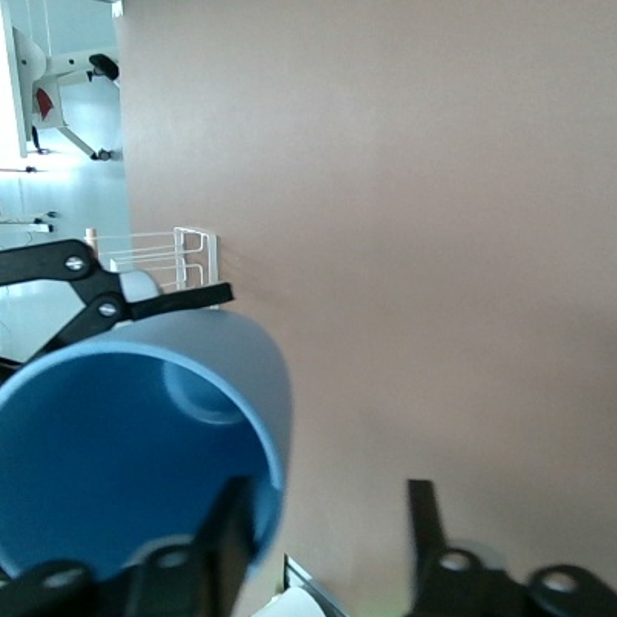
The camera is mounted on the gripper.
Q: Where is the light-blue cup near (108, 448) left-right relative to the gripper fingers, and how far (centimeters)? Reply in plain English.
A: With respect to the gripper tips, the lateral displacement of the light-blue cup near (108, 448) is 7.8 cm left.
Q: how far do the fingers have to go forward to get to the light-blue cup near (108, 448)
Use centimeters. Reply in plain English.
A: To be level with the light-blue cup near (108, 448), the gripper must still advance 3.8 cm.
